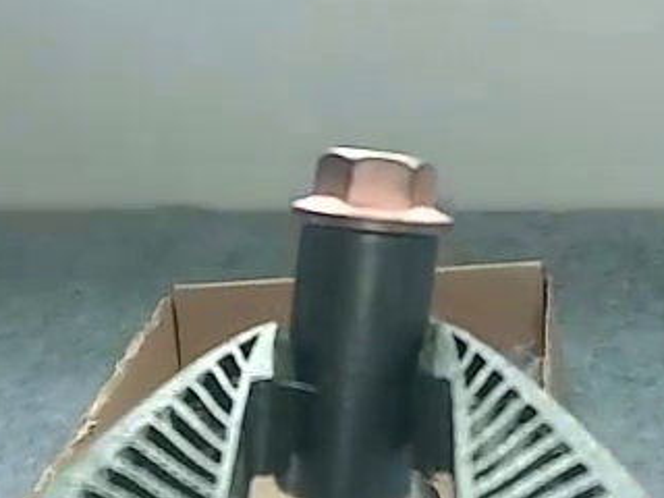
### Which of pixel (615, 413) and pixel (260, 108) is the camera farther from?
It's pixel (260, 108).

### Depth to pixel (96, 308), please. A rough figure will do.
Looks like 0.50 meters.

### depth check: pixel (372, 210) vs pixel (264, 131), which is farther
Pixel (264, 131) is the farther one.

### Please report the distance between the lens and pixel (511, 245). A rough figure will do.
About 0.46 meters from the camera.

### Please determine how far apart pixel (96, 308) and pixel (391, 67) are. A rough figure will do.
It's about 0.20 meters.

